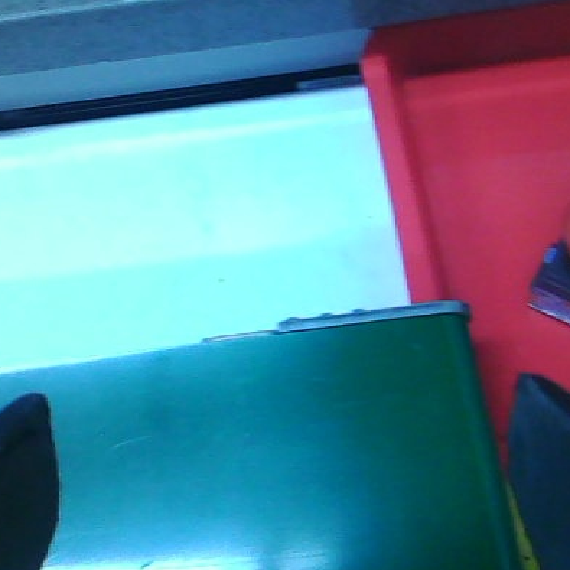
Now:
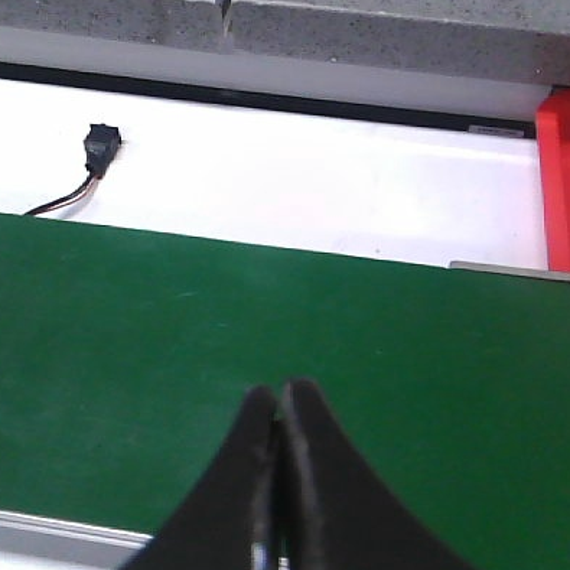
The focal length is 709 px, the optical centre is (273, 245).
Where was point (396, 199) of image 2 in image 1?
[225, 208]
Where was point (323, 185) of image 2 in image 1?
[140, 211]
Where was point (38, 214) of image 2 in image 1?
out of view
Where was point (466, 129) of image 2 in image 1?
[294, 88]
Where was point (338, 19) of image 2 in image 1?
[82, 20]
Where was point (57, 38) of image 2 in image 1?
out of view
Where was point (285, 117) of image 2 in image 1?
[81, 130]
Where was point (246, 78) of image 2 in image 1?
[18, 98]
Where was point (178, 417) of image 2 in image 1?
out of view
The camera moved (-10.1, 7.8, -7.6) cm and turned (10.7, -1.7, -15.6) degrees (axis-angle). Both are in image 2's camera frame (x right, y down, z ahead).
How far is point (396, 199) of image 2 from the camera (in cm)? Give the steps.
In image 1: (225, 208)
Lens distortion: small
Without the rotation = (225, 208) rotated by (-10.7, 1.7, 15.6) degrees = (239, 331)
Shift in x = 239 - 396 = -157 px
Pixels from centre = 239 - 273 = -34 px
Depth = (focal length * move right - pixels from centre * move ahead) / shift = (709 * (-10.1) - (-34) * (-7.6)) / (-157) = (-7160.9 - 258.4) / (-157) = -7419.3 / (-157) = 47.3 cm
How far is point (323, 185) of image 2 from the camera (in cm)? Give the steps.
In image 1: (140, 211)
Lens distortion: small
Without the rotation = (140, 211) rotated by (-10.7, 1.7, 15.6) degrees = (157, 310)
Shift in x = 157 - 323 = -166 px
Pixels from centre = 157 - 273 = -116 px
Depth = (focal length * move right - pixels from centre * move ahead) / shift = (709 * (-10.1) - (-116) * (-7.6)) / (-166) = (-7160.9 - 881.6) / (-166) = -8042.5 / (-166) = 48.4 cm
